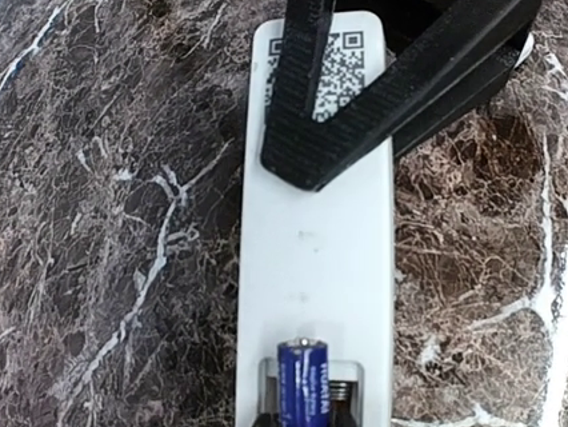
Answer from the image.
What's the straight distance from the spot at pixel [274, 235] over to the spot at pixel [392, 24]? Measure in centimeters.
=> 6.7 centimeters
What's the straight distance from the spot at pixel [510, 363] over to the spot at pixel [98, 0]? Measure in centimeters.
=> 44.2 centimeters
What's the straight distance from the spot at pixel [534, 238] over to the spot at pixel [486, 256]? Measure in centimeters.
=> 3.0 centimeters
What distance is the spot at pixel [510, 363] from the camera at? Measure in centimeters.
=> 20.4 centimeters
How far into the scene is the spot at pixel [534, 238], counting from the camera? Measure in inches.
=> 8.8 inches
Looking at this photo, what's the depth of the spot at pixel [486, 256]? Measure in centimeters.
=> 22.6 centimeters
